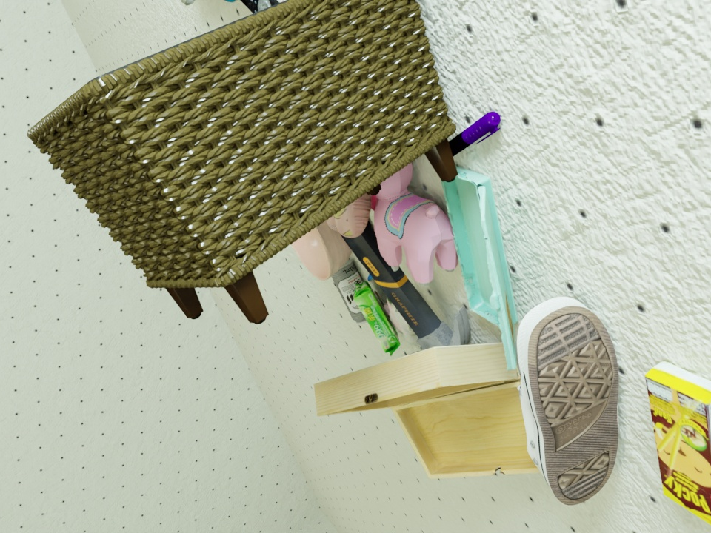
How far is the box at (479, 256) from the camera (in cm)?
70.4
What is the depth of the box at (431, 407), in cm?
86.0
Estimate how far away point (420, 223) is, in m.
0.752
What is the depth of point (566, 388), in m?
0.644
